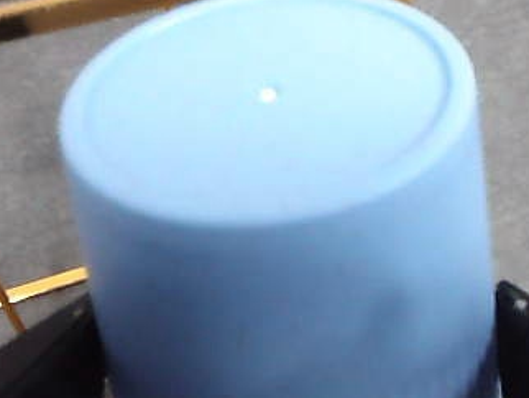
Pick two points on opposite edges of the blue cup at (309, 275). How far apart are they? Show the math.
Physical size ≈ 5.5 cm
Endpoints: (92, 294), (490, 260)
Apparent size = √((490 − 92)² + (294 − 260)²) = 399 px
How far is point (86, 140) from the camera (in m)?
0.093
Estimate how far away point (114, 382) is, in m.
0.108
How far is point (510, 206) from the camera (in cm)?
32.1
